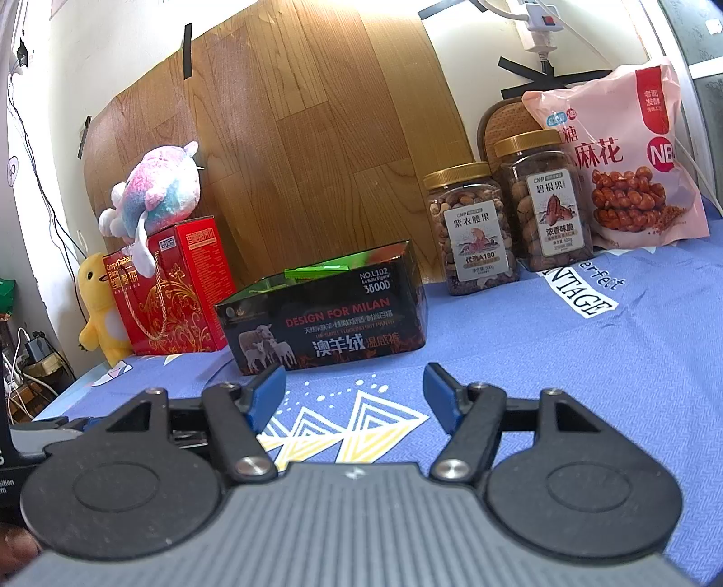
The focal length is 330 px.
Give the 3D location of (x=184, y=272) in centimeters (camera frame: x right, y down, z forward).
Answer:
(-23.7, -2.4, 43.3)

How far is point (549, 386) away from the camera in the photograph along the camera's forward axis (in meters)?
0.17

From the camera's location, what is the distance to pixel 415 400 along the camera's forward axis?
0.21 meters

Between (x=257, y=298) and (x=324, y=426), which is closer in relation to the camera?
(x=324, y=426)

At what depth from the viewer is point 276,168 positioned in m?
0.49

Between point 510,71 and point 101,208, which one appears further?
point 101,208

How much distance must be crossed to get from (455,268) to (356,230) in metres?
0.17

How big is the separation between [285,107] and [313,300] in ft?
1.08

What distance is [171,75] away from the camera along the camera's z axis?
463 mm

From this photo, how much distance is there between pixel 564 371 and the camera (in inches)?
7.09

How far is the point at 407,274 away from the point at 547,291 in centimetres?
15.6

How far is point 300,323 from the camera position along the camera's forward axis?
1.011 ft

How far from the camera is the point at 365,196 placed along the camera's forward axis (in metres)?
0.48

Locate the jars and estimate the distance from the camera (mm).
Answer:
(472, 230), 369 mm

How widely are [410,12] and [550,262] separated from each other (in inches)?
16.31

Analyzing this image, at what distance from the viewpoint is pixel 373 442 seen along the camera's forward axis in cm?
19.0

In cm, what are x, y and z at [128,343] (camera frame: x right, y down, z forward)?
(-41.8, 10.0, 52.3)

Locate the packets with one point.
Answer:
(316,272)

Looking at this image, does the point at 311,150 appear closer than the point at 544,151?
No
